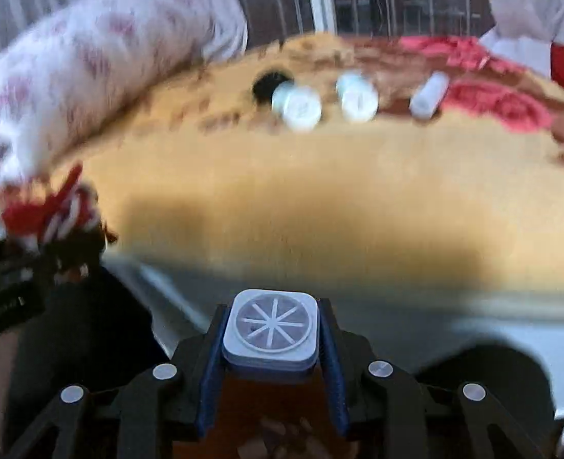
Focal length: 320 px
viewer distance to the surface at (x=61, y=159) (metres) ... 0.387
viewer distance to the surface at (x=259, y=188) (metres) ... 0.237
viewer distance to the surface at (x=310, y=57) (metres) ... 0.614
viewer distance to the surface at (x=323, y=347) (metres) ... 0.100
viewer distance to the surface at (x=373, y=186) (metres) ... 0.216
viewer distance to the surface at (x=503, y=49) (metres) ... 0.497
